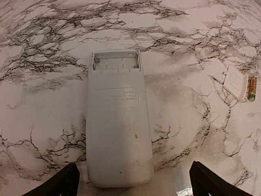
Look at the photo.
The flat white plastic remote control at [118, 131] is approximately 0.051 m in width.
